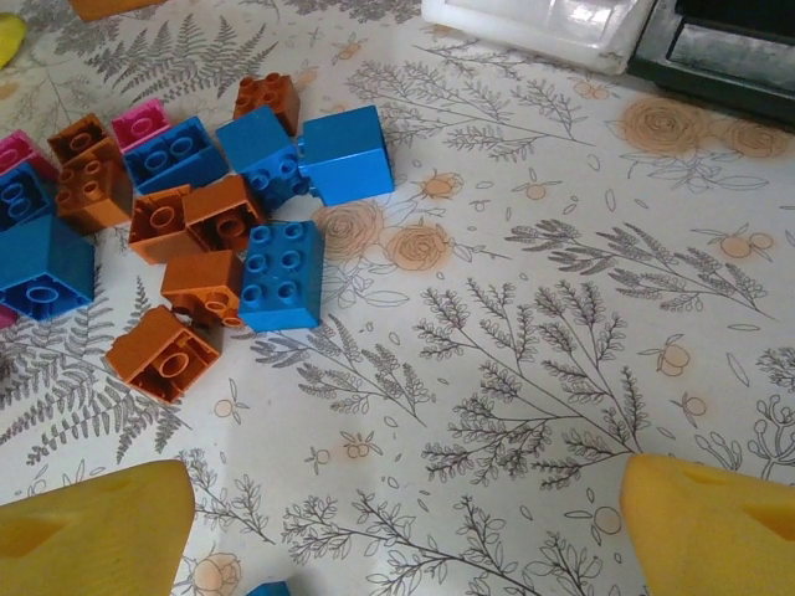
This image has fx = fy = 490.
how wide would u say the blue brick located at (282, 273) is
Somewhere near 3.5 centimetres.

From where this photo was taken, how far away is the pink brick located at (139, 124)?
Estimated at 28.7 centimetres.

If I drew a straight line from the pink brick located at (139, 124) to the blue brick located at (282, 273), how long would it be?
Roughly 15.4 centimetres.

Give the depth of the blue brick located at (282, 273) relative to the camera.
About 21.9 centimetres from the camera.

